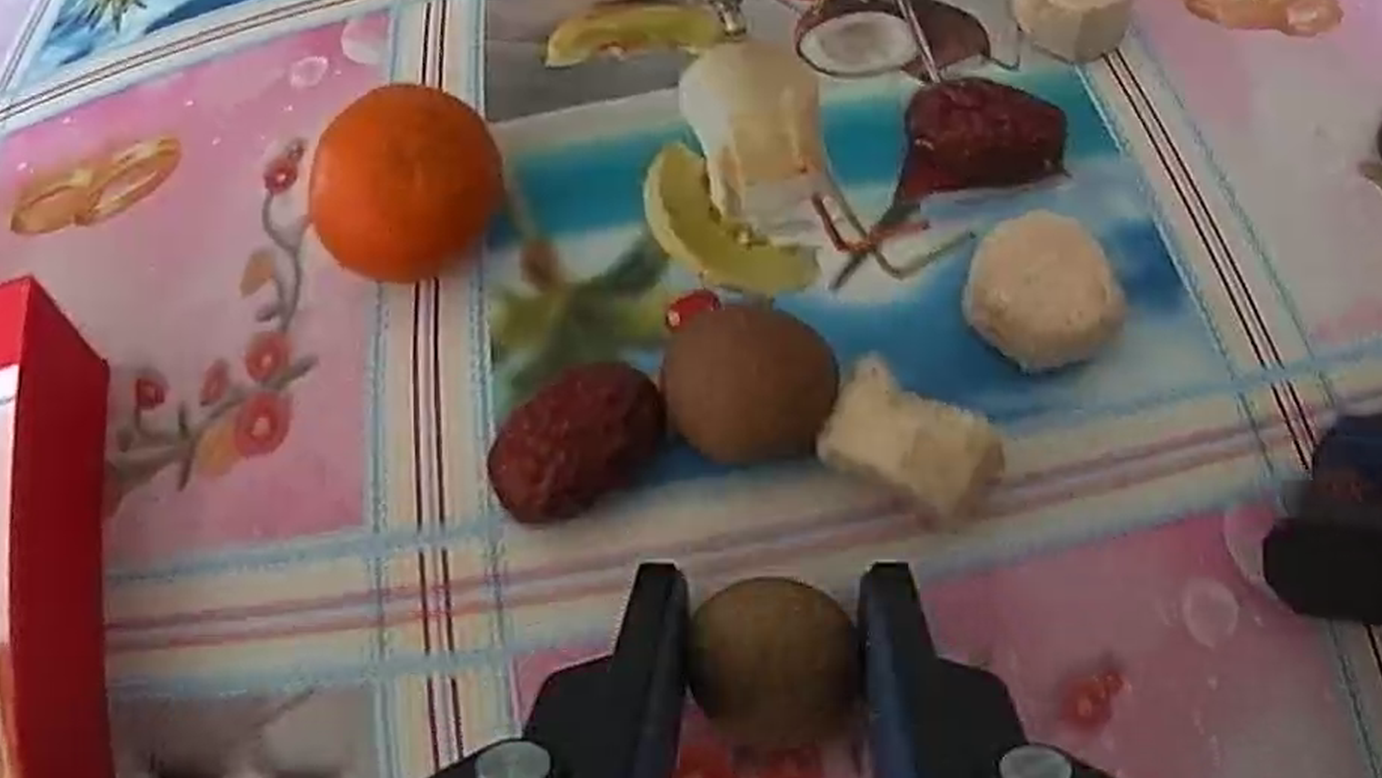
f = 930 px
From the camera's viewpoint, the farther of the brown round fruit at [772, 646] and the dark red wrinkled fruit at [596, 422] is the dark red wrinkled fruit.
Edge to edge, the dark red wrinkled fruit at [596, 422] spans 1.7 cm.
The longest measurement of the dark red wrinkled fruit at [596, 422] is around 2.7 cm.
